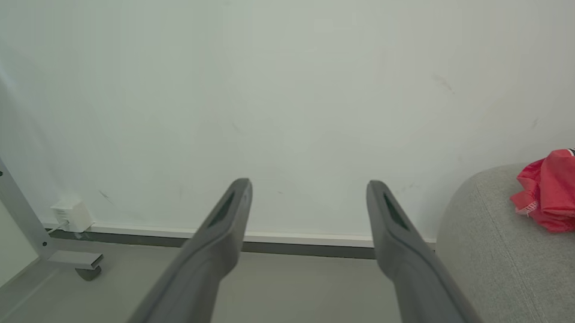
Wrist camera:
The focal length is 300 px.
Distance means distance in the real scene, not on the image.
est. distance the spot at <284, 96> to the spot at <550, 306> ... 50.9 cm.
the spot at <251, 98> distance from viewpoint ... 61.5 cm.
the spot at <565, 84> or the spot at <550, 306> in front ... The spot at <550, 306>.
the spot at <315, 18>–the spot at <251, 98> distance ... 20.2 cm.
